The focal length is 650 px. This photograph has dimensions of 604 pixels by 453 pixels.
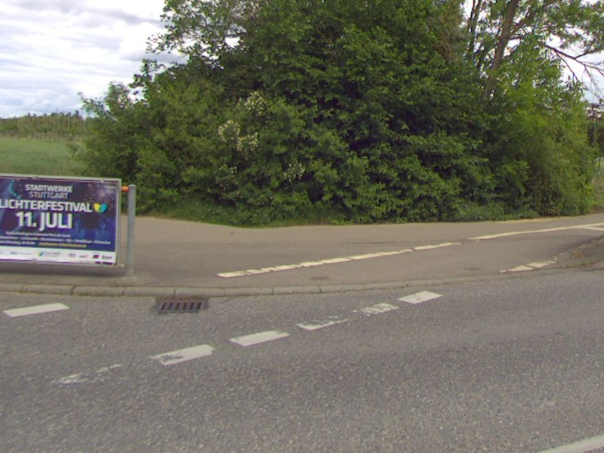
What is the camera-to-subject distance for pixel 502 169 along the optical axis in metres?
15.7

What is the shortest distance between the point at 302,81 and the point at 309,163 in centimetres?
169

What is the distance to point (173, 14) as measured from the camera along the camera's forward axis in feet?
46.6

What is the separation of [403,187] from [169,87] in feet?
17.9

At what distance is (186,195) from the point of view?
13.9m

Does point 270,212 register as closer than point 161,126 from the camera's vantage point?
Yes

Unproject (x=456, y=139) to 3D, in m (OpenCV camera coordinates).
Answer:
(3.55, -1.92, 14.70)

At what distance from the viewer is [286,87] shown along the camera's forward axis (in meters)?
14.8

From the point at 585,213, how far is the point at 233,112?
10.2 m

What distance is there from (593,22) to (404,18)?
9.01 metres

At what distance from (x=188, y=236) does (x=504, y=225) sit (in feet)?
20.7

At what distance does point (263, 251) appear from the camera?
363 inches

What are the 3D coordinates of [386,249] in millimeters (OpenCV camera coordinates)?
(1250, 321, 9563)

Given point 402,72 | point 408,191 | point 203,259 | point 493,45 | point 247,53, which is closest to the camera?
point 203,259

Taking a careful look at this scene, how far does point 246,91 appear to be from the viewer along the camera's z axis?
48.6 feet

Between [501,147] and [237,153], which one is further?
[501,147]

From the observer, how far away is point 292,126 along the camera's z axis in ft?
41.8

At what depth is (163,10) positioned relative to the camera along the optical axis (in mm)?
14516

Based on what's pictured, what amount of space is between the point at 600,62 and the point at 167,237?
55.4 ft

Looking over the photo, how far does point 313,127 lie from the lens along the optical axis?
519 inches

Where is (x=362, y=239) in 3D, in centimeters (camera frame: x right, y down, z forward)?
(99, 21, 1070)

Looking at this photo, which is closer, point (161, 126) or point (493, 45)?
point (161, 126)

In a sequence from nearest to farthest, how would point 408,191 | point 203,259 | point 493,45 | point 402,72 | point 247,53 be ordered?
point 203,259, point 402,72, point 408,191, point 247,53, point 493,45
